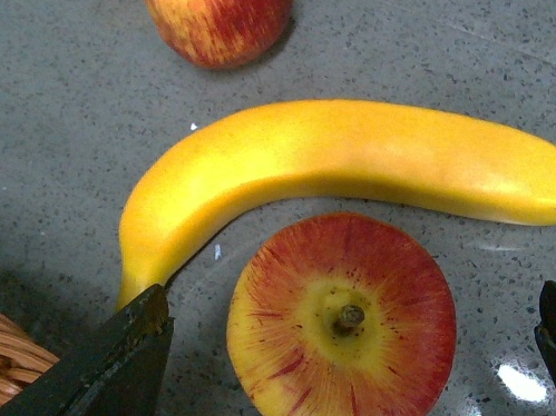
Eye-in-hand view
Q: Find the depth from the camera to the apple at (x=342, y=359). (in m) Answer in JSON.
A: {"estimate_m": 0.116}
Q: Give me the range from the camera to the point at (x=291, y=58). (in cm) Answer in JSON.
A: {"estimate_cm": 22.8}
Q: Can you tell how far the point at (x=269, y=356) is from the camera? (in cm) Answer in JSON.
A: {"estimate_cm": 11.8}
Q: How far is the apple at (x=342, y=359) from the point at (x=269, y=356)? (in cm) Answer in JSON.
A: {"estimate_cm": 1.9}
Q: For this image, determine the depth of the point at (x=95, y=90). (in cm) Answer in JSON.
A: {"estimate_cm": 25.4}
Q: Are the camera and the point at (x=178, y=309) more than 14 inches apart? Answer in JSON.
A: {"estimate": false}
